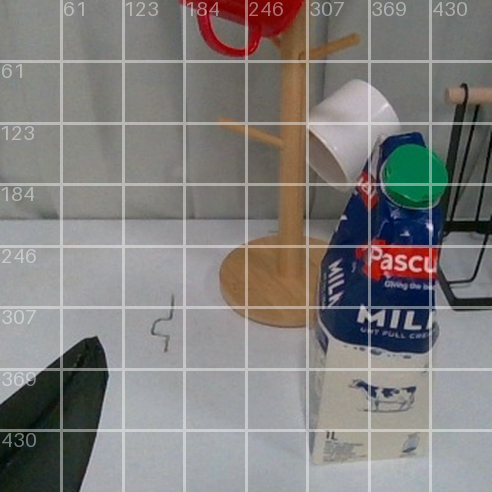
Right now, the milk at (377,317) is 7.4 inches from the gripper tips.
